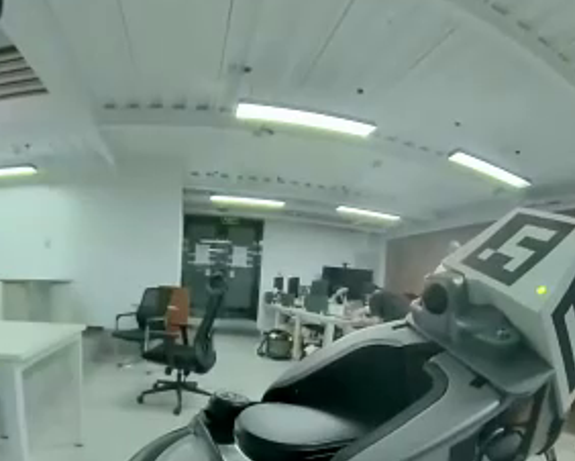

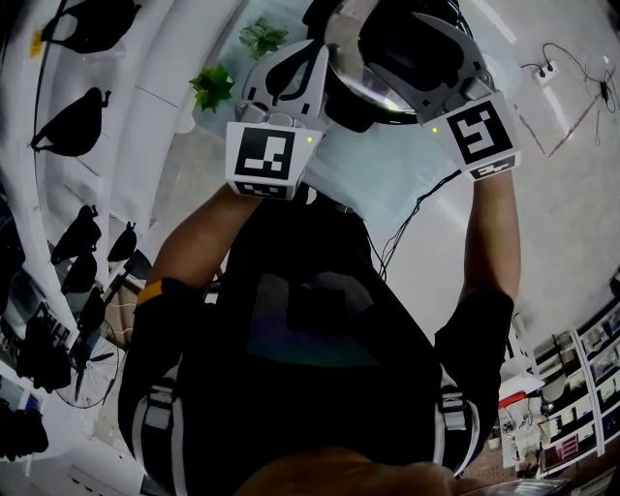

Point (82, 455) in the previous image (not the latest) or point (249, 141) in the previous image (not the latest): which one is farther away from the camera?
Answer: Point (249, 141) in the previous image (not the latest)
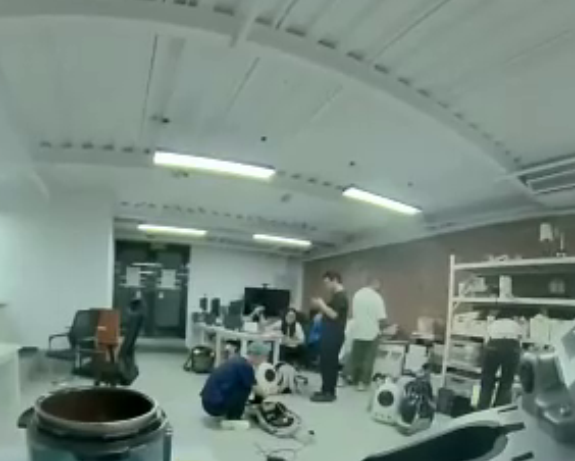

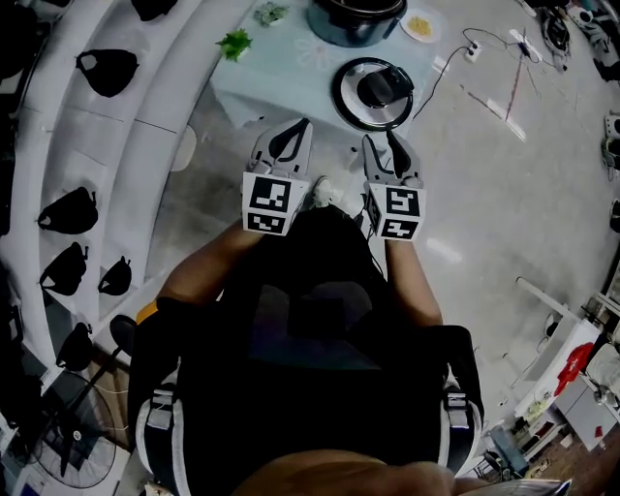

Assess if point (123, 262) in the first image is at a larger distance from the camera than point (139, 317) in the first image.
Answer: Yes
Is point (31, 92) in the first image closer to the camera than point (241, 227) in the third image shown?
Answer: Yes
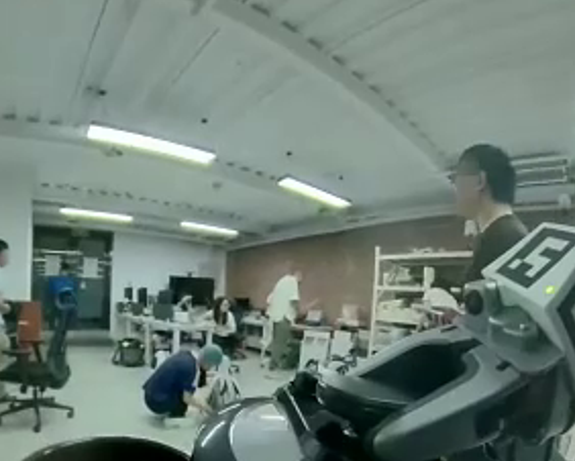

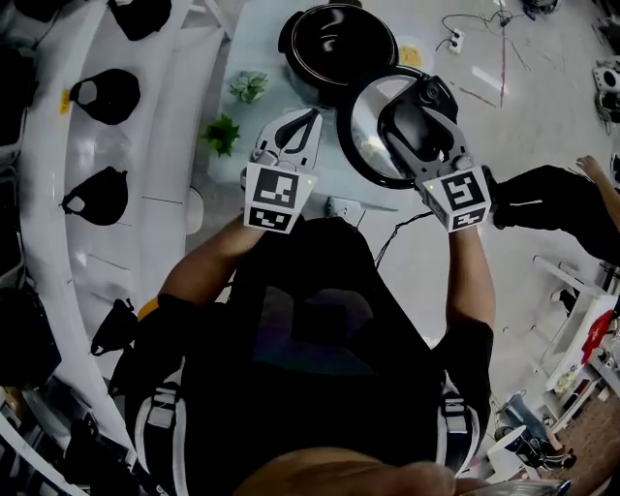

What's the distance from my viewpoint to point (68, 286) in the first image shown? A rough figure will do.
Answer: 3.4m
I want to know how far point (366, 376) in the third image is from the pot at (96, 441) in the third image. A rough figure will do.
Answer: 4.8m
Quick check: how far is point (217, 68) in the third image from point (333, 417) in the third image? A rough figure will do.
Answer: 3.4m
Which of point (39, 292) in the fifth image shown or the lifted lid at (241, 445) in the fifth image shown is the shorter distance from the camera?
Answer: The lifted lid at (241, 445) in the fifth image shown
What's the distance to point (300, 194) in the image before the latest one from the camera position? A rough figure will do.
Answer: 5.1m
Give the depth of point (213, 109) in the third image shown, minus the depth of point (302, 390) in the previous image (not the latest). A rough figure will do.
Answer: 2.7m
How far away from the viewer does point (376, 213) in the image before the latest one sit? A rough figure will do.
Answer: 5.4m
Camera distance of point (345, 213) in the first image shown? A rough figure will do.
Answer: 5.5m
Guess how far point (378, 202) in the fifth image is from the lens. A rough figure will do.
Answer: 5.5m
